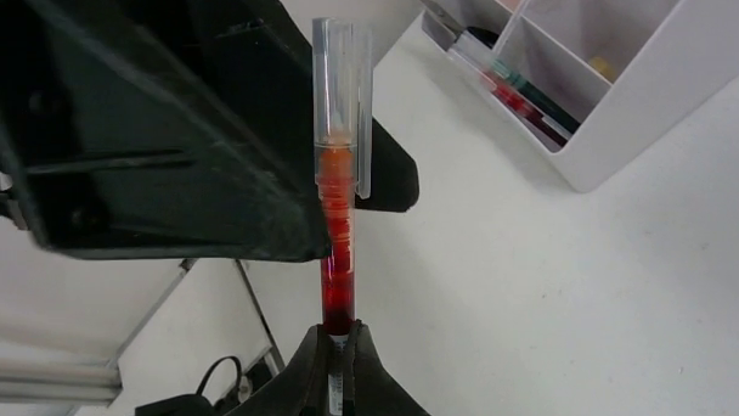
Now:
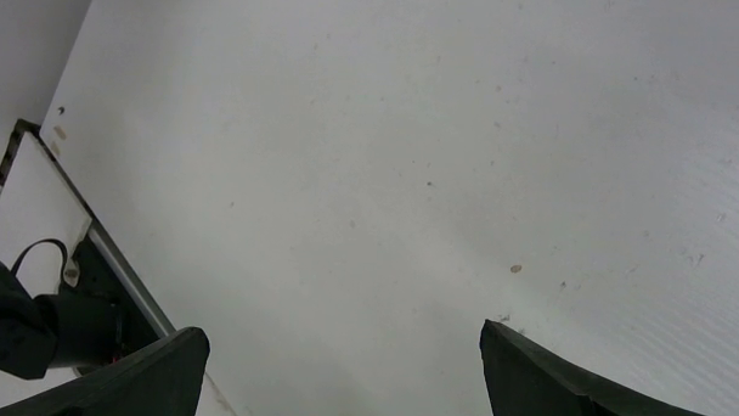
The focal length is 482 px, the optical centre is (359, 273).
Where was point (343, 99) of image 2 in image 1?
[566, 361]
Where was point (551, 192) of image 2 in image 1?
out of view
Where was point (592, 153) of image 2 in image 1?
out of view
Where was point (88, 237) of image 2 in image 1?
[263, 359]
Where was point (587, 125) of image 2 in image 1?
out of view
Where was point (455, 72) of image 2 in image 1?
[698, 393]
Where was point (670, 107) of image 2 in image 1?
out of view
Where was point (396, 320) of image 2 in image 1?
out of view
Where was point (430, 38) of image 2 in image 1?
[675, 347]
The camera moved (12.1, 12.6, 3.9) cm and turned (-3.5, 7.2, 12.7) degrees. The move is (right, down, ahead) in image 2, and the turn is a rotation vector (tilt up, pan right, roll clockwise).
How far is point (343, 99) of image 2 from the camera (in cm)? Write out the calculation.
Match in image 1: (566, 361)
Lens distortion: small
With the camera's turn undone = (566, 361) rotated by (3.5, -7.2, -12.7) degrees = (507, 289)
Parallax in y = 289 - 99 = 190 px
Pixels from centre = 289 - 273 = 16 px
Depth = (focal length * move down - pixels from centre * move ahead) / parallax = (482 * 12.6 - 16 * 3.9) / 190 = (6073.2 - 62.4) / 190 = 6010.8 / 190 = 31.6 cm
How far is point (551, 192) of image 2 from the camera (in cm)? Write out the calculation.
Match in image 1: out of view, so can't triangulate
Estimated depth ≈ 24.0 cm
